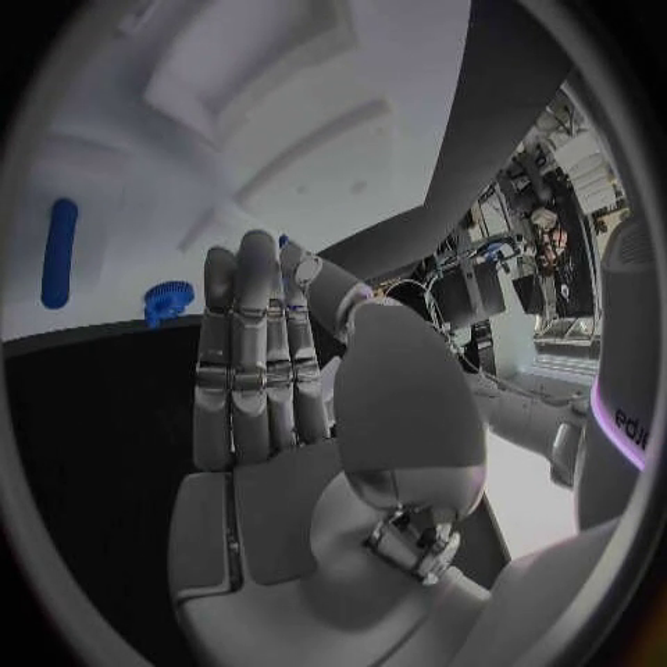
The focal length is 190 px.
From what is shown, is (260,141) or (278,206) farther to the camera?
(278,206)

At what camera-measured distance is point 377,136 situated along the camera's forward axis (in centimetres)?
9.5

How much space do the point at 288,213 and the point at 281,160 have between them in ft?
0.175

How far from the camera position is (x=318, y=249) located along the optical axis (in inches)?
9.88

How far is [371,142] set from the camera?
99 millimetres

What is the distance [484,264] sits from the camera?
96.9cm

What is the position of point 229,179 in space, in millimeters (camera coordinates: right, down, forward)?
(-60, -74, 89)

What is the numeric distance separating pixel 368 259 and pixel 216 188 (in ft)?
1.144

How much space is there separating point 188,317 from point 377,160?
14.22 inches

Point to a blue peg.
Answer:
(59, 249)

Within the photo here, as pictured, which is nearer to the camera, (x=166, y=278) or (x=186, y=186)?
(x=186, y=186)

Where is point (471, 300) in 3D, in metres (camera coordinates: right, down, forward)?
(0.917, -0.164, 0.980)

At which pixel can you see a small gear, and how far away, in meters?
(170, 299), 0.163 meters

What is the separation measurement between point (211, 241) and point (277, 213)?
60 millimetres

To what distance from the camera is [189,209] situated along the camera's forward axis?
9.2cm

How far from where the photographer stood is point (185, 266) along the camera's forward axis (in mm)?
145

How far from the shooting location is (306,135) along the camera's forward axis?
0.270 ft

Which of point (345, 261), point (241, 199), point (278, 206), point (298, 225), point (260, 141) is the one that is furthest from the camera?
point (345, 261)

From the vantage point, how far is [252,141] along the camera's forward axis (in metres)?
0.073
